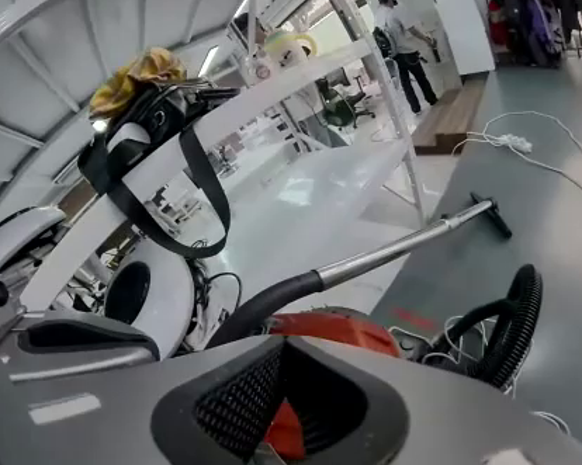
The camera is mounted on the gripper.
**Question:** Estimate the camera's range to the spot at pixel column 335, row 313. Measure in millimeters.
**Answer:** roughly 330 mm

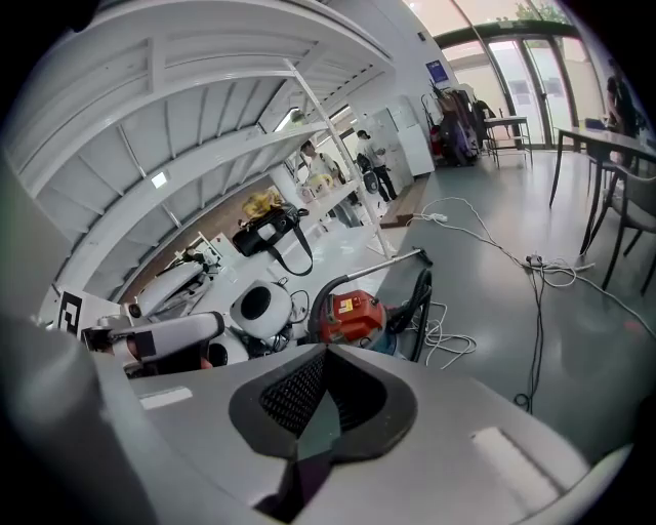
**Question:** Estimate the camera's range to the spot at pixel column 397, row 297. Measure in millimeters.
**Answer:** roughly 1017 mm

